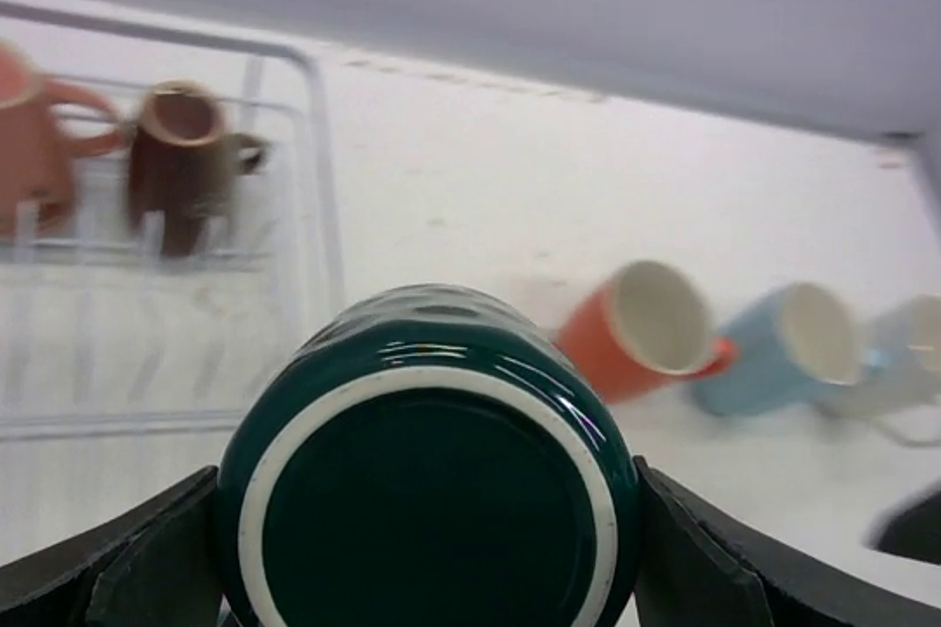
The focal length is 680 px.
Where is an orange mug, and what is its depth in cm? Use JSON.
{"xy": [644, 322], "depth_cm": 47.2}
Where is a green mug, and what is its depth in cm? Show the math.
Position in the image: (427, 537)
Edge pixels: (218, 499), (636, 514)
Apparent size = √((636 − 218)² + (514 − 499)²) = 418 px
Physical size ≈ 7.6 cm
Distance from the camera = focal length × physical size ÷ apparent size = 680 × 7.6 ÷ 418 = 12.4 cm
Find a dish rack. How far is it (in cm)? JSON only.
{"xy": [80, 369], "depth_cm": 38.9}
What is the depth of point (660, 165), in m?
0.628
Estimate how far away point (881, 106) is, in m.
0.772
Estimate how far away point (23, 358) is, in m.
0.379
